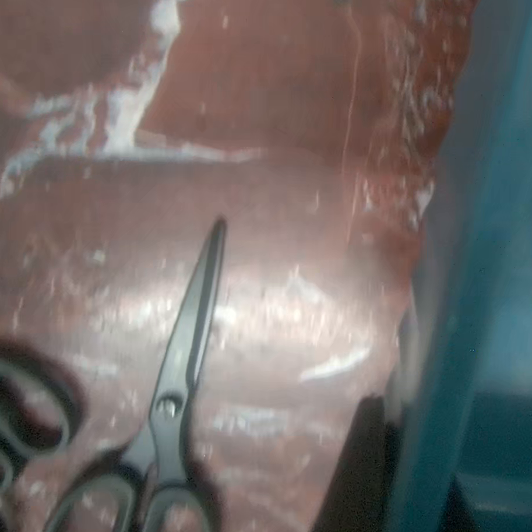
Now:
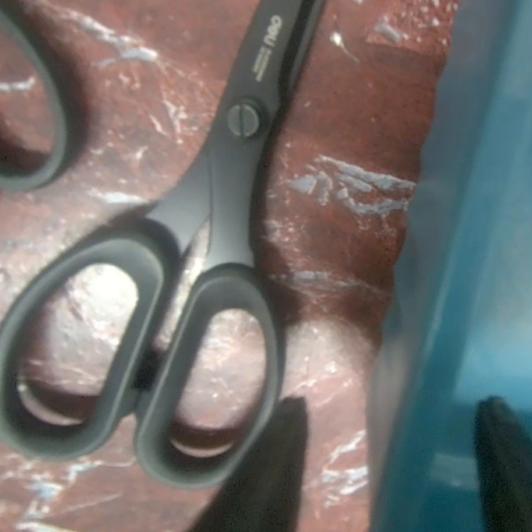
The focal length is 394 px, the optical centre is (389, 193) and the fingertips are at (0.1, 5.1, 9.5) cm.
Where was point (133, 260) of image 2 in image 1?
[112, 487]
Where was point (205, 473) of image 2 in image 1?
out of view
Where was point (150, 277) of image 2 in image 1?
[123, 497]
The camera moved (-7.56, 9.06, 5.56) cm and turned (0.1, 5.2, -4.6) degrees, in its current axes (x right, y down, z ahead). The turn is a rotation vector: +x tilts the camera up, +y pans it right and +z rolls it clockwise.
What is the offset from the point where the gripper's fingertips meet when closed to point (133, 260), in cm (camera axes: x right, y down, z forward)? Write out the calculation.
Match in image 1: (112, 487)
Lens distortion: small, but non-square pixels can throw off triangulation
Estimated depth ~ 10.0 cm
Right of the camera = (x - centre x) * depth / focal length = (133 - 389) * 10.0 / 394 = -6.5 cm
Down from the camera = (y - centre y) * depth / focal length = (260 - 193) * 10.0 / 394 = 1.7 cm
Offset = (right, down, depth) - fingertips = (-6.5, 1.7, 10.0) - (0.1, 5.1, 9.5) = (-6.6, -3.4, 0.5) cm
If I closed now, would that point be between the fingertips? no
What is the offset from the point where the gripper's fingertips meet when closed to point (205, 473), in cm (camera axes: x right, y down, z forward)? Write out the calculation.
Match in image 1: out of view, so can't triangulate
Estimated depth ~ 11.7 cm
Right of the camera ~ -5.5 cm
Down from the camera ~ 7.8 cm
Offset = (right, down, depth) - fingertips = (-5.5, 7.8, 11.7) - (0.1, 5.1, 9.5) = (-5.6, 2.7, 2.2) cm
If I closed now, would that point be between the fingertips? no
